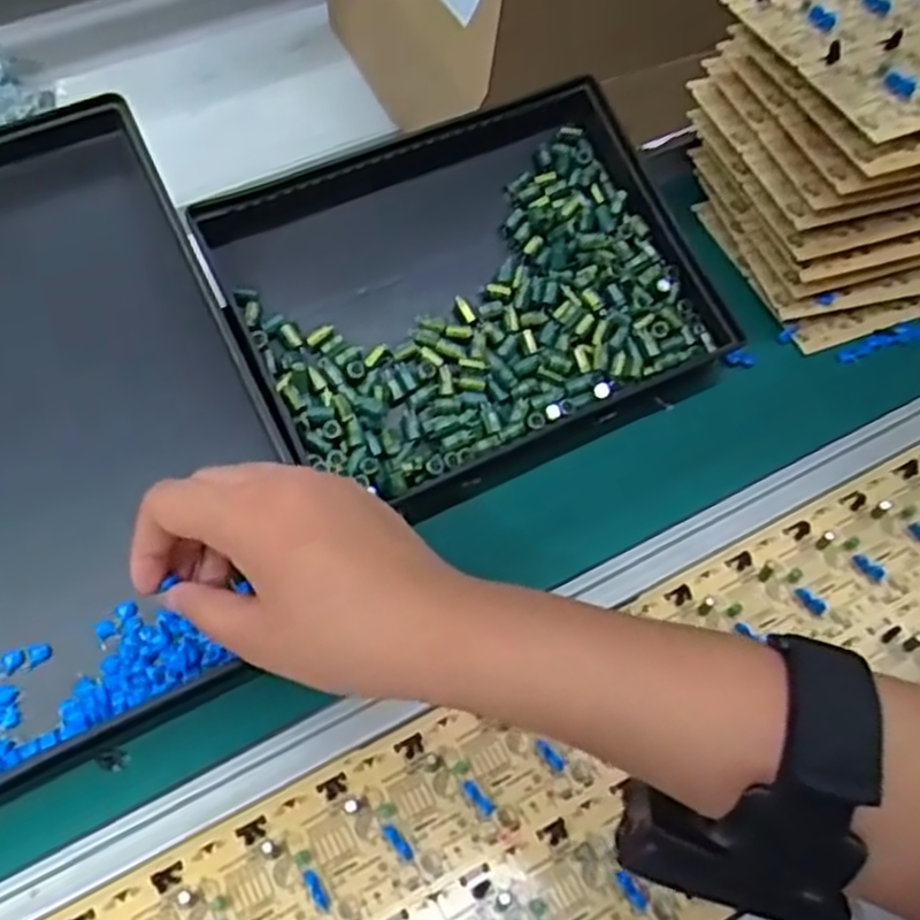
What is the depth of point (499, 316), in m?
0.432
